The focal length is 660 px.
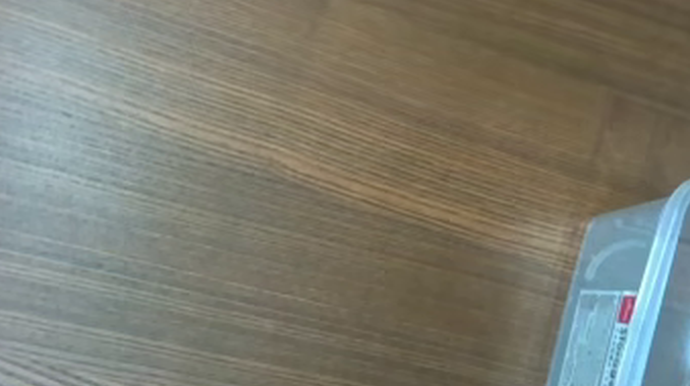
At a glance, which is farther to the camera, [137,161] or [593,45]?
[593,45]

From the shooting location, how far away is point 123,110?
0.33 m

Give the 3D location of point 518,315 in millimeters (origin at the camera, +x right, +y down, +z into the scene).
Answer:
(91, 64, 338)

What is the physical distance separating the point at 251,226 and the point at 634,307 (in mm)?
180

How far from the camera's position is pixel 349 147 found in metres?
0.34

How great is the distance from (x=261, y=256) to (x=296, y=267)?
18mm

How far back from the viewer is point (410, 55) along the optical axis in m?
0.34

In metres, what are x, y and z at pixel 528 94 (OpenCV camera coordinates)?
(0.098, -0.052, 0.350)

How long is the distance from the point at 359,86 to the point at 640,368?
188mm

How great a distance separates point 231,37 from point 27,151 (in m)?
0.11

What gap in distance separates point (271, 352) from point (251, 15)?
169mm

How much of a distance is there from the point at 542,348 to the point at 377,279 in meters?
0.10

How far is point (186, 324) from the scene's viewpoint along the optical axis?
1.059ft

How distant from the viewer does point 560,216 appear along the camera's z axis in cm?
34.5

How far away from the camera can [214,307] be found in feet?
1.06

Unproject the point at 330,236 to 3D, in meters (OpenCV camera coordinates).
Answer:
(-0.007, 0.022, 0.333)

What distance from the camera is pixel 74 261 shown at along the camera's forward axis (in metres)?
0.32

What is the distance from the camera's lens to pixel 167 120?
13.03 inches

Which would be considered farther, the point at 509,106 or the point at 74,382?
the point at 509,106

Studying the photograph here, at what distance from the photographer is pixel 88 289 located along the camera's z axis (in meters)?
0.32
